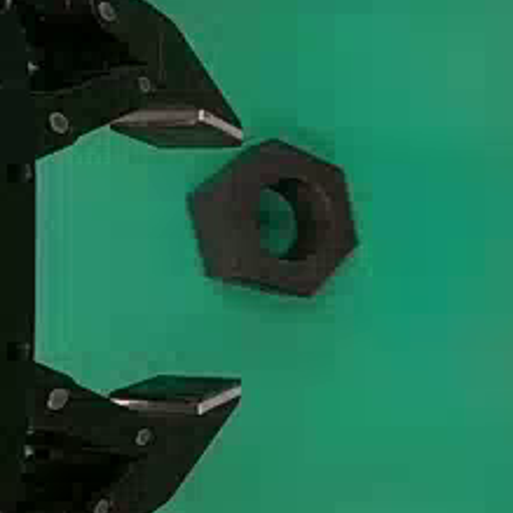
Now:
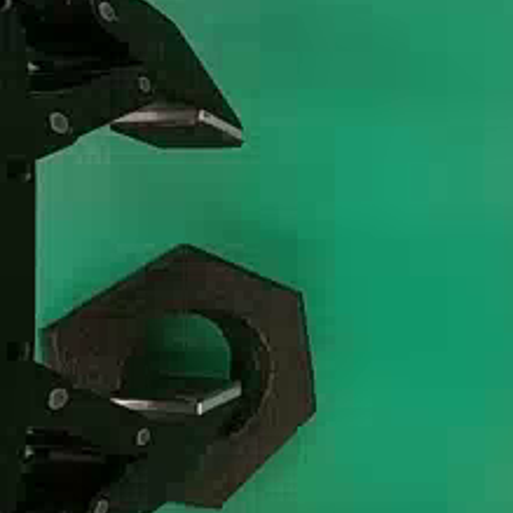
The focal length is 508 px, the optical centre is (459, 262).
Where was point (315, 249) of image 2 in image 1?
[338, 144]
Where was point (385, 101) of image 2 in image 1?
[377, 29]
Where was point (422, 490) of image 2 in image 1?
[423, 312]
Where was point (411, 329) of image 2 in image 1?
[408, 201]
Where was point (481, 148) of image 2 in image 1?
[451, 62]
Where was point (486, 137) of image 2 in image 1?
[454, 53]
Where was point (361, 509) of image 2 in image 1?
[384, 321]
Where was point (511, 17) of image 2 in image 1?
out of view
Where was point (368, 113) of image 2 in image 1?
[366, 39]
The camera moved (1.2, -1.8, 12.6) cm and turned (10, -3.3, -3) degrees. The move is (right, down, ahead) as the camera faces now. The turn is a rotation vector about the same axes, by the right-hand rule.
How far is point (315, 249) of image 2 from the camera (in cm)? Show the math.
Same point in image 1: (338, 144)
Lens distortion: small
Without the rotation = (338, 144) rotated by (-10, 3.3, 3) degrees = (375, 230)
Disparity in x = 375 − 315 = 60 px
Pixels from centre = 375 − 459 = -84 px
Depth = (focal length × move right − pixels from centre × move ahead) / disparity = (508 × 1.2 − (-84) × 12.6) / 60 = (609.6 − (-1058.4)) / 60 = 1668 / 60 = 27.8 cm
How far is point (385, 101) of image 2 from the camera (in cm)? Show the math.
Same point in image 1: (377, 29)
Lens distortion: small
Without the rotation = (377, 29) rotated by (-10, 3.3, 3) degrees = (420, 128)
Disparity in x = 420 − 385 = 35 px
Pixels from centre = 420 − 459 = -39 px
Depth = (focal length × move right − pixels from centre × move ahead) / disparity = (508 × 1.2 − (-39) × 12.6) / 35 = (609.6 − (-491.4)) / 35 = 1101 / 35 = 31.5 cm
